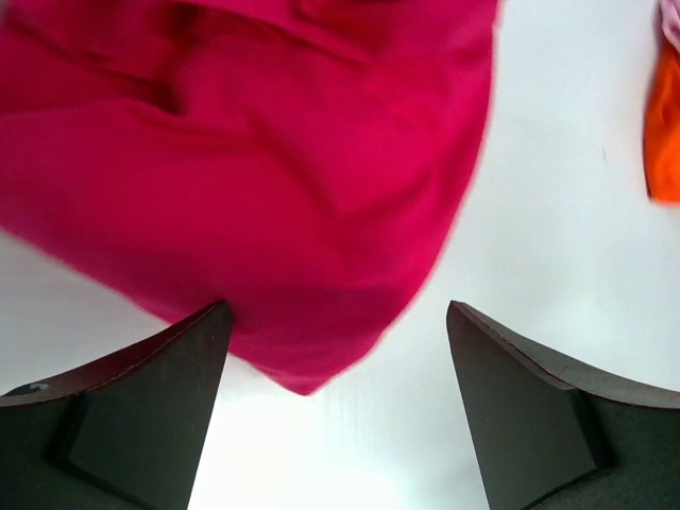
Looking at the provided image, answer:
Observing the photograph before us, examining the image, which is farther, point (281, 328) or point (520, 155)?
point (520, 155)

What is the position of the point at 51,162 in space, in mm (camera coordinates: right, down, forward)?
(-88, -30, 125)

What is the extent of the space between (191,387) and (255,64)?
112mm

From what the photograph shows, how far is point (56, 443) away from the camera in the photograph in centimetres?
6.0

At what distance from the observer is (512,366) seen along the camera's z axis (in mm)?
94

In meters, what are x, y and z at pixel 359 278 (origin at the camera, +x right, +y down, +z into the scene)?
(0.007, 0.007, 0.173)

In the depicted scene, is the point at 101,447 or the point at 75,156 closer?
the point at 101,447

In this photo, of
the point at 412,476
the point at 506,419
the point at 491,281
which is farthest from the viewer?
the point at 491,281

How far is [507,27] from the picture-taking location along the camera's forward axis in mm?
302

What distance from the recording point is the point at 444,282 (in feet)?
0.89

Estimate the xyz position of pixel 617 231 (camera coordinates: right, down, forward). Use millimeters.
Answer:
(283, -31, 424)

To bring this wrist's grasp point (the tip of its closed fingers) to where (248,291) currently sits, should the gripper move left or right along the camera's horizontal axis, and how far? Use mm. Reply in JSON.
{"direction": "left", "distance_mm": 33}

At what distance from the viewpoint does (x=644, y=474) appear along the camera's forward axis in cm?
5.7

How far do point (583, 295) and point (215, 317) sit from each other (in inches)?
14.45

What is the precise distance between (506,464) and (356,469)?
0.16 metres

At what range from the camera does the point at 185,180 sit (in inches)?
5.53

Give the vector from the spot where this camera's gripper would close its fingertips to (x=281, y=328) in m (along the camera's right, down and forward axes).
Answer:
(-0.023, 0.010, 0.020)

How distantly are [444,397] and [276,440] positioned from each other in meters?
0.12

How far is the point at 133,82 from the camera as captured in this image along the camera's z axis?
0.15m

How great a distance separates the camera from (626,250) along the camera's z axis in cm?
43.8

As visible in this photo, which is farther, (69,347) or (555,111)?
(555,111)

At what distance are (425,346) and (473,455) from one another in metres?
0.10

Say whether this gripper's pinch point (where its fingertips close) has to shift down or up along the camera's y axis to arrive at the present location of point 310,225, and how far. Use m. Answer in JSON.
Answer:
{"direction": "up", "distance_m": 0.031}

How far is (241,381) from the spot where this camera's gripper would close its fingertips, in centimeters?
7.6

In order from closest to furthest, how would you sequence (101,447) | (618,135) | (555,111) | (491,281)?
(101,447), (491,281), (555,111), (618,135)

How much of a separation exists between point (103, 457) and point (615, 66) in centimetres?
50.7

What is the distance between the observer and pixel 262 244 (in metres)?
0.15
